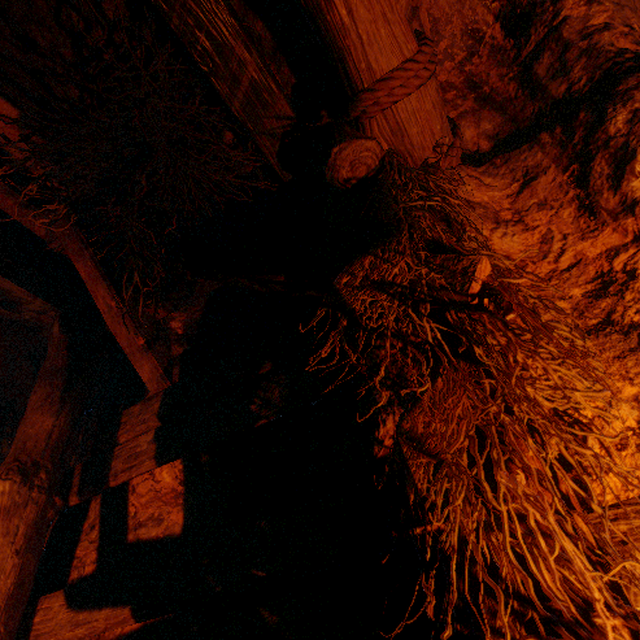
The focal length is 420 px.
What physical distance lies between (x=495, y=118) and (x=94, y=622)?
3213 millimetres

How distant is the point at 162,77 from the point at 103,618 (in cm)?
270

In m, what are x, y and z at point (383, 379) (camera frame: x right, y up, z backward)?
(0.34, -0.32, -2.17)

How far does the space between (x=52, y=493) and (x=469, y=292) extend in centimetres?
260

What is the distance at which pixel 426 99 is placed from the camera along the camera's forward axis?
1.87m

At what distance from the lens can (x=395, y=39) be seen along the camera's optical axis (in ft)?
5.60

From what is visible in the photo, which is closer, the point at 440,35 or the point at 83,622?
the point at 83,622

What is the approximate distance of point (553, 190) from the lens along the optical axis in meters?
2.01

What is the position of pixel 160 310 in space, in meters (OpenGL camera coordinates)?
(-1.08, 0.06, -2.86)

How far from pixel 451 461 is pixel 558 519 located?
0.30 m

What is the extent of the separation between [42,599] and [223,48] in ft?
9.65

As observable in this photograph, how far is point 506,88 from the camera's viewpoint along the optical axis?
217 centimetres

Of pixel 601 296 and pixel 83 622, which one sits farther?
pixel 83 622

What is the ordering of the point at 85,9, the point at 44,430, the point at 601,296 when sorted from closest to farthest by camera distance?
the point at 601,296 → the point at 85,9 → the point at 44,430

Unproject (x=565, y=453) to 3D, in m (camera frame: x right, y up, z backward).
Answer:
(0.67, -0.36, -1.10)

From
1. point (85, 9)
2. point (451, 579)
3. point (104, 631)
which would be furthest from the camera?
point (85, 9)

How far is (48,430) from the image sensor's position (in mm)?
2662

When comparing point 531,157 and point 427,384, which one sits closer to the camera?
point 427,384

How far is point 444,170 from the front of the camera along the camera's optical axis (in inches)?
76.2

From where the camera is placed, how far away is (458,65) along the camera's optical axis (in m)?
2.27

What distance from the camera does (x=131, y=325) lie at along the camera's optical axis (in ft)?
8.91

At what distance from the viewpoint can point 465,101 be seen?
7.41 feet

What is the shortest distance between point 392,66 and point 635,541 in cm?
189
